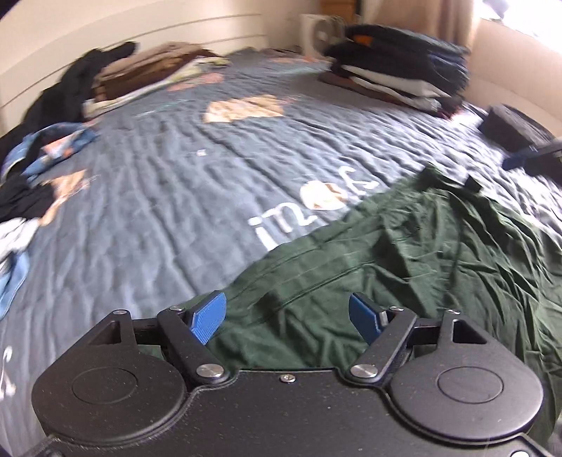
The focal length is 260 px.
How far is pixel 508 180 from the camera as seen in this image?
35.6 cm

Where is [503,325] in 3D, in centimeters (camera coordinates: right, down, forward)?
(19.3, 8.4, 16.4)

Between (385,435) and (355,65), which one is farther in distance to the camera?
(355,65)

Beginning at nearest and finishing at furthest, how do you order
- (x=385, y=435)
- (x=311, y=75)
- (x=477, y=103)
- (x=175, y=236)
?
(x=385, y=435) < (x=175, y=236) < (x=311, y=75) < (x=477, y=103)

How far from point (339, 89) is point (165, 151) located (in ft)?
1.783

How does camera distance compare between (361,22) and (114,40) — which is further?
(361,22)

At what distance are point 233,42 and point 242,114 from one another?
122.9 cm

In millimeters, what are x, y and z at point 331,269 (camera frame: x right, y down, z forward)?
(41, 35, 242)

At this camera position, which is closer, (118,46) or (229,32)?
(118,46)

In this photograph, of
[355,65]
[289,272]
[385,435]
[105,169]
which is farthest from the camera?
[355,65]

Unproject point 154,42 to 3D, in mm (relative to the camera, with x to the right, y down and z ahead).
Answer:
(-752, -1078, 1048)

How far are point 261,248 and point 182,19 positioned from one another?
5.250 ft

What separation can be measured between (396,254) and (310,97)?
1.805ft

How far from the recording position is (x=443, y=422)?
3.7 centimetres

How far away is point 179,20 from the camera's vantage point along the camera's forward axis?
1.055m

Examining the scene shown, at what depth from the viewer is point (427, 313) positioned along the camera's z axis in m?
0.183

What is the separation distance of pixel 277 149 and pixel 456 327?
16.03 inches

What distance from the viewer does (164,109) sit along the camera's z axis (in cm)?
68.5

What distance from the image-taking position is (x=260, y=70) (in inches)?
37.37

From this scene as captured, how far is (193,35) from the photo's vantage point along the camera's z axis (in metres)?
1.166

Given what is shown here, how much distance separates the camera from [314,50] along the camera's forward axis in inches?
57.11

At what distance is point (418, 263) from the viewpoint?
0.233m

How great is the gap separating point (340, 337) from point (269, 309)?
63 millimetres
